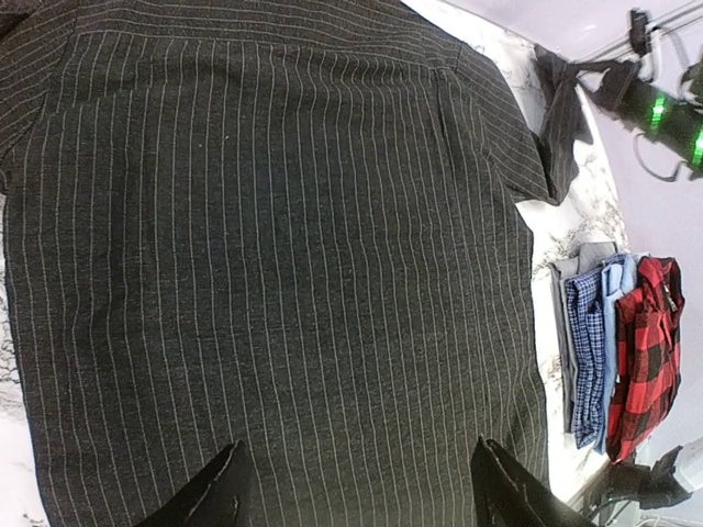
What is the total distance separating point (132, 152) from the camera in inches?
8.33

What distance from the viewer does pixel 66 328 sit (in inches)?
7.05

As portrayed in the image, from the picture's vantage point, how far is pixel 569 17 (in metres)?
0.46

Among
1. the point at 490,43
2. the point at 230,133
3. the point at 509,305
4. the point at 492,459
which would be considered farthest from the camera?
the point at 490,43

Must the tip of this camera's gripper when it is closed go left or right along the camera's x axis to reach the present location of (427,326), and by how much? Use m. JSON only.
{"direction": "right", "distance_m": 0.057}

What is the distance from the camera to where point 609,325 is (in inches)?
13.43

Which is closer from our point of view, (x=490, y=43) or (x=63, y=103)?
(x=63, y=103)

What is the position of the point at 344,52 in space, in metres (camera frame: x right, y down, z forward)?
(-0.013, -0.201, 0.300)

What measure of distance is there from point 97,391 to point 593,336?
456 mm

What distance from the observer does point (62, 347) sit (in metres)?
0.18

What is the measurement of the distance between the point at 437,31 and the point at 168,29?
0.977ft

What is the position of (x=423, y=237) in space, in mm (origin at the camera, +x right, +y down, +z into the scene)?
(56, -29, 316)

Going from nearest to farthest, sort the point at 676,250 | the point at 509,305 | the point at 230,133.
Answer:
the point at 230,133, the point at 509,305, the point at 676,250

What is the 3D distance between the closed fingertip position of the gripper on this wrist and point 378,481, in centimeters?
20.0

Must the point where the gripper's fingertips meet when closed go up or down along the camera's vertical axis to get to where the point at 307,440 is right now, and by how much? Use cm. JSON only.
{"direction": "down", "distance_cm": 6.6}

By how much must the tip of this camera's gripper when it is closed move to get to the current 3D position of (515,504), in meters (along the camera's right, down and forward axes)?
(0.032, -0.005, -0.031)

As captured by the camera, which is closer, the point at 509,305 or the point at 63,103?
the point at 63,103

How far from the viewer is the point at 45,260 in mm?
177

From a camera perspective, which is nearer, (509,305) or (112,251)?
(112,251)

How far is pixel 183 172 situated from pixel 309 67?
141 mm

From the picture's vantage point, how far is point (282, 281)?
25.2cm

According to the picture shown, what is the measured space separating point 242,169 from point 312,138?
0.207 ft

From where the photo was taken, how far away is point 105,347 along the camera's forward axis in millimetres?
189

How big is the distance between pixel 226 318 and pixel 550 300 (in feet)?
1.17

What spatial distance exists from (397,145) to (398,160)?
15 mm

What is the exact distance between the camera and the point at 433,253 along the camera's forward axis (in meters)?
0.32

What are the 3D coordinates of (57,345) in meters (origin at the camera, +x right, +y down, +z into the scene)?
(-0.187, 0.046, 0.175)
